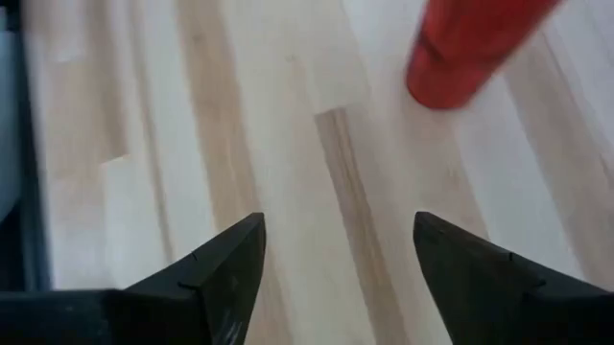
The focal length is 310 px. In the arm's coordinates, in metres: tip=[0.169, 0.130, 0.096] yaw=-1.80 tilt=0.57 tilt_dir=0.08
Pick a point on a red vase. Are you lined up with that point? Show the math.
Red vase: pixel (457, 59)
Going straight down, the gripper lands at: (356, 228)
Offset right in the image ~ 0.055 m
Offset up in the image ~ 0.084 m
Image right, in the arm's axes = (cos(yaw), sin(yaw)) = (cos(-1.80), sin(-1.80)) = (-0.227, -0.974)
Image up, in the arm's axes = (-sin(yaw), cos(yaw)) = (0.974, -0.227)
Move = offset right * image right + offset up * image up = 0.055 * (-0.227, -0.974) + 0.084 * (0.974, -0.227) = (0.069, -0.073) m
New position = tip + move = (0.169, 0.130) + (0.069, -0.073) = (0.238, 0.057) m
Distance to move = sqrt(0.069**2 + (-0.073)**2) = 0.100 m
Lined up (within 0.02 m)? 0.100 >= 0.02, so no
